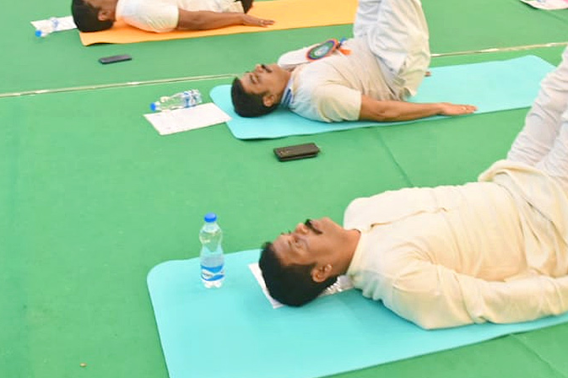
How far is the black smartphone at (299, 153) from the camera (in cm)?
347.5
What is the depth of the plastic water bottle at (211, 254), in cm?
253.5
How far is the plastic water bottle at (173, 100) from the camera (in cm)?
393.9
